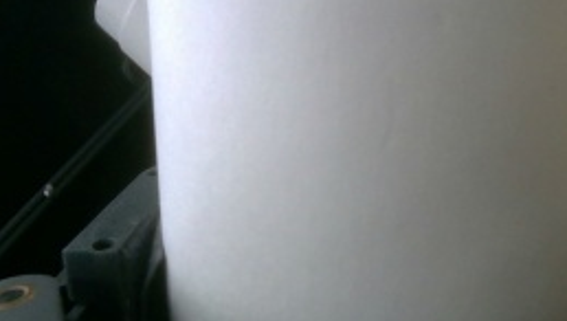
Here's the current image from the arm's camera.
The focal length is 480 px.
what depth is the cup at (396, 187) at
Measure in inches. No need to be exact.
Around 2 in.
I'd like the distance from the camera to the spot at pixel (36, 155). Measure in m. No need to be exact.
Around 1.32 m.
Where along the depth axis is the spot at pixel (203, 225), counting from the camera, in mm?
Around 62 mm.
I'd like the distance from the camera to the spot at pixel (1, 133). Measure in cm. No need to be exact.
Around 130 cm.
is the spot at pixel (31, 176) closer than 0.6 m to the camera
No.
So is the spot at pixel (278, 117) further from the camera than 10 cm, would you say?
No.
